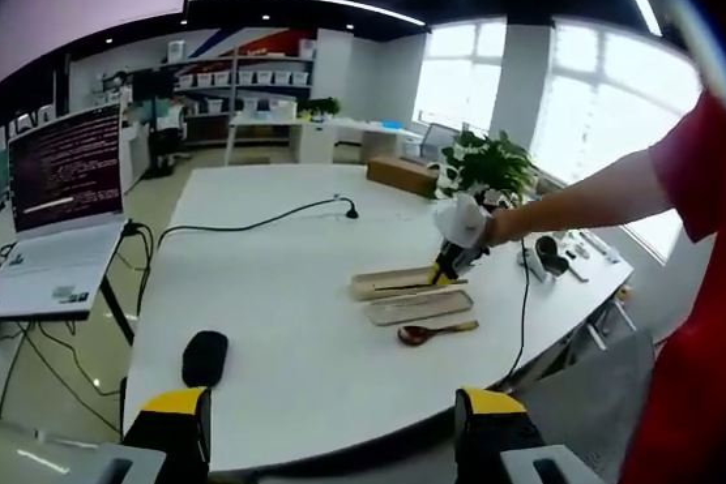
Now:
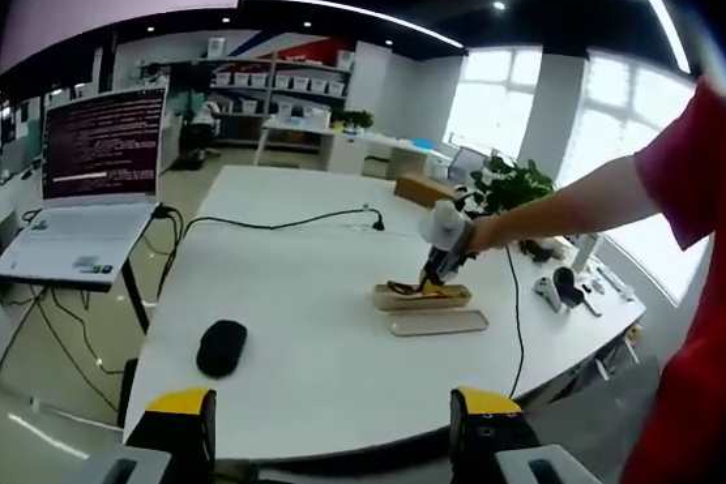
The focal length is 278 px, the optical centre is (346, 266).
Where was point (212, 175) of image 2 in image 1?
[182, 180]
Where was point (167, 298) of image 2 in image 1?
[147, 315]
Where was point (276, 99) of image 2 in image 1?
[240, 96]
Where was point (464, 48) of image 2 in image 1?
[426, 26]
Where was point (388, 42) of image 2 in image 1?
[349, 27]
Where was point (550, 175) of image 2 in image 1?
[522, 144]
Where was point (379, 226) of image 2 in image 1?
[352, 214]
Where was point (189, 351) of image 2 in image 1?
[174, 367]
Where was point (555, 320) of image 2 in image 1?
[541, 290]
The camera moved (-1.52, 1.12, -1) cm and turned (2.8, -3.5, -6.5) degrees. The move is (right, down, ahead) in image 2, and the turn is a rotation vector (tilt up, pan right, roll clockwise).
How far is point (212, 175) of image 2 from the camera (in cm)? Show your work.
Same point in image 1: (182, 180)
Lens distortion: too large to triangulate
Depth ≈ 349.4 cm
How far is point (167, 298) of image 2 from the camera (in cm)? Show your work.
Same point in image 1: (147, 315)
Lens distortion: too large to triangulate
Depth ≈ 43.0 cm
